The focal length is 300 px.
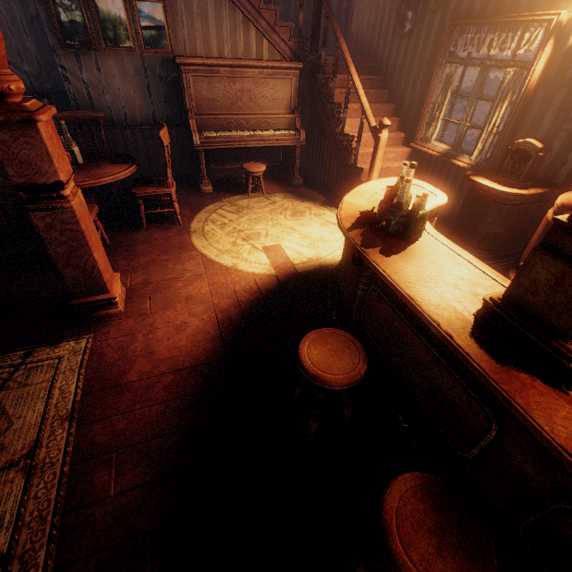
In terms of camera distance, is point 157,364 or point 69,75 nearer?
point 157,364

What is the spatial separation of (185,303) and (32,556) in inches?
74.3

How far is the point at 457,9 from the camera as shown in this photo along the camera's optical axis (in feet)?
13.1

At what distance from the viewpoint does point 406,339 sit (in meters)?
1.85

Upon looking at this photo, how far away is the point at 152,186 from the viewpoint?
3.90 m

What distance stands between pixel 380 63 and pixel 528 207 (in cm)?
418

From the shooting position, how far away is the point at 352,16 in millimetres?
6043

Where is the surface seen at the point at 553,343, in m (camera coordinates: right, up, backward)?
(1.12, -0.24, -1.23)

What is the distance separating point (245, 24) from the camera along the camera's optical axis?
4.77 meters

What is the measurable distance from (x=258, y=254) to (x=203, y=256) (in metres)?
0.66

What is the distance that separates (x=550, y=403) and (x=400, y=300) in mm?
853

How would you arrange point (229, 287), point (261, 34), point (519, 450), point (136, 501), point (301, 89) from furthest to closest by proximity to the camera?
1. point (301, 89)
2. point (261, 34)
3. point (229, 287)
4. point (136, 501)
5. point (519, 450)

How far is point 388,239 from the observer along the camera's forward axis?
2143 millimetres

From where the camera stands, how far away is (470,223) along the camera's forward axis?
11.5 ft

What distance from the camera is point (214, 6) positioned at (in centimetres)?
451

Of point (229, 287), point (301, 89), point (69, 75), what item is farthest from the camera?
point (301, 89)

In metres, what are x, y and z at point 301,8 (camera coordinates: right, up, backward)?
(0.26, 4.59, -4.84)

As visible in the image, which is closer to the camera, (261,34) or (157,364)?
(157,364)

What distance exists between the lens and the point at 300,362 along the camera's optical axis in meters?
1.63

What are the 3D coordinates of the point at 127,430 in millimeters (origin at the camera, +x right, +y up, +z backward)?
(-1057, -957, -1989)

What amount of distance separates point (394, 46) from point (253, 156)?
10.2ft

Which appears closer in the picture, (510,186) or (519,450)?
(519,450)

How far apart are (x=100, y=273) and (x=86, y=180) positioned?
133 centimetres
